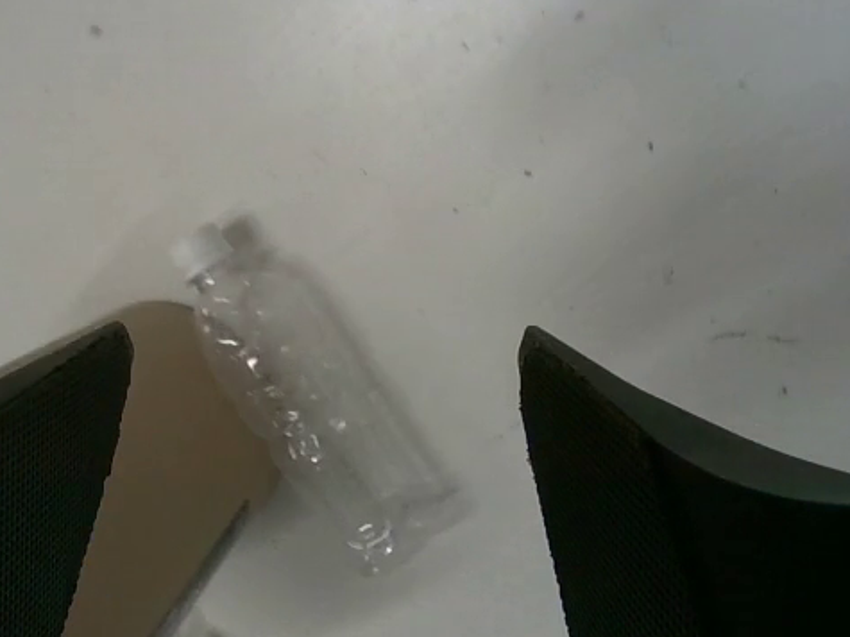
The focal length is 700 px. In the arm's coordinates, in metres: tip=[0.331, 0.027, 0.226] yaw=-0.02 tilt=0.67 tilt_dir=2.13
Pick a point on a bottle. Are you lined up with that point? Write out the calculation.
Bottle: at (299, 383)
Spot straight below the gripper: (521, 164)
Gap right in the picture: about -0.124 m
Gap up in the picture: about -0.147 m
Picture right, in the arm's axes = (cos(yaw), sin(yaw)) = (cos(-0.02), sin(-0.02)) = (1.000, -0.020)
Picture up, in the arm's axes = (-sin(yaw), cos(yaw)) = (0.020, 1.000)
Move = gap right * picture right + gap up * picture up = -0.124 * (1.000, -0.020) + (-0.147) * (0.020, 1.000) = (-0.127, -0.145) m
New position = tip + move = (0.331, 0.027) + (-0.127, -0.145) = (0.204, -0.118) m
Length of the move = sqrt((-0.127)^2 + (-0.145)^2) = 0.193 m
Lined up (within 0.02 m)? 0.193 >= 0.02, so no
